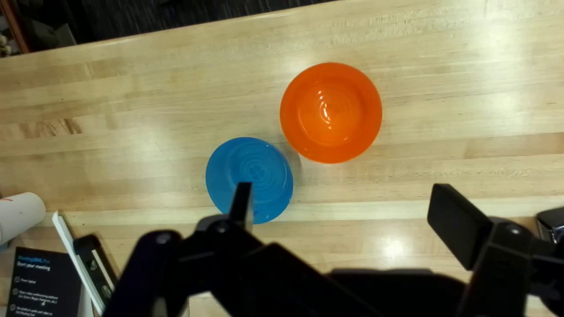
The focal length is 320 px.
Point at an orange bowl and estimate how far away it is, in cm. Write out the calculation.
Pixel: (331, 112)
Edges: (279, 113), (382, 113)
Apparent size = 382 − 279 = 103 px
Actual size ≈ 12.7 cm
Distance = focal length × actual size ÷ apparent size = 320 × 12.7 ÷ 103 = 39.5 cm
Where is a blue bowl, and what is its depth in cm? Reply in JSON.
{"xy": [264, 169], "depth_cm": 45.9}
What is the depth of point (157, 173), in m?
0.50
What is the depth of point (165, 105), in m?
0.47
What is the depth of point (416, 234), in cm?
44.9
